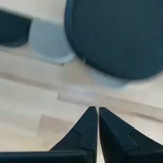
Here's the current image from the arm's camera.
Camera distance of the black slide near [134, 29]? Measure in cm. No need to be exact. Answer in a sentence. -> Along the camera's viewing axis, the black slide near [134, 29] is 12 centimetres out.
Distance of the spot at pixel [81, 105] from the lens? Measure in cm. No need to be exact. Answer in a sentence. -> The depth of the spot at pixel [81, 105] is 29 centimetres.
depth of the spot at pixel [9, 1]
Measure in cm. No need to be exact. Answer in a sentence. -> The depth of the spot at pixel [9, 1] is 13 centimetres.
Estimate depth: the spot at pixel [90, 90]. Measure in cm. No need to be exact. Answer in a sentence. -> The spot at pixel [90, 90] appears at a camera distance of 29 centimetres.
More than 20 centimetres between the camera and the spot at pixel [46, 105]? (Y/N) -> Y
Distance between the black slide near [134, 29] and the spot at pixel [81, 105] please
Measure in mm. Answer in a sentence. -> The black slide near [134, 29] and the spot at pixel [81, 105] are 192 millimetres apart.
